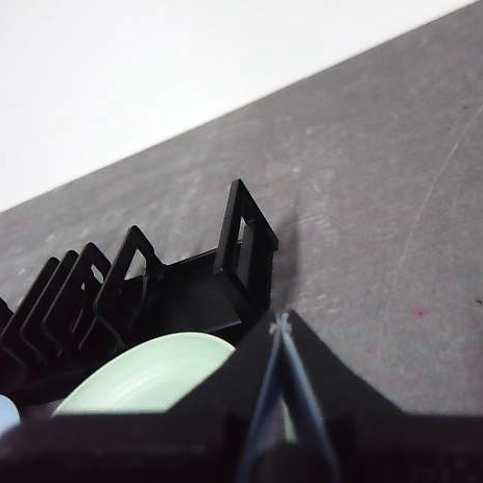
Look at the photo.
In the end effector frame, the vertical misalignment between the approach axis and the green plate at (149, 377) is 0.140 m down.
Relative to the camera, the green plate at (149, 377) sits at a depth of 0.327 m.
To reach the green plate at (149, 377), the hand has to go left.
